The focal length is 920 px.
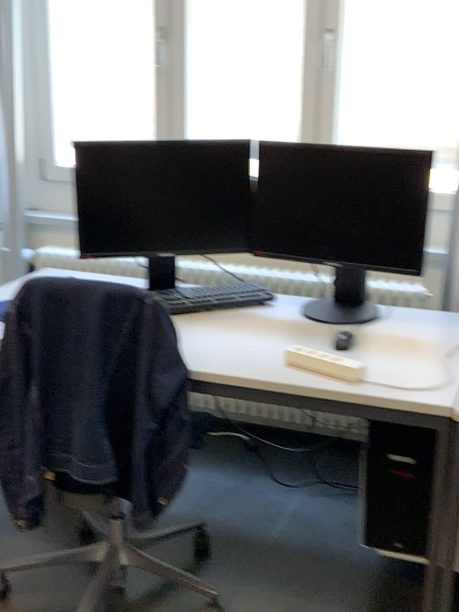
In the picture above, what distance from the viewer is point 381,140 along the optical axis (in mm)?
3428

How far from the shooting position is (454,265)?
296 centimetres

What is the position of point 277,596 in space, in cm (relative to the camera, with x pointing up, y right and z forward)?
(-84, 14, 265)

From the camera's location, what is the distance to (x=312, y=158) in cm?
279

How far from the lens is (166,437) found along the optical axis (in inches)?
92.9

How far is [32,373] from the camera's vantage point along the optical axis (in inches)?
91.5

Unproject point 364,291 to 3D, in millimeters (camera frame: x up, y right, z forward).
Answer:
(46, 430, 2934)

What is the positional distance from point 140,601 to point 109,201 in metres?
1.19

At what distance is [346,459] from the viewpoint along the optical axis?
3552 mm

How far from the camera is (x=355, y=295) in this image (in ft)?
9.37

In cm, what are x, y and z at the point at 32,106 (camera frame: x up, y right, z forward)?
(84, -82, 388)

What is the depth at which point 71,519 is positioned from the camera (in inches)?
116

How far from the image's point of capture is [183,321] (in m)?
2.73
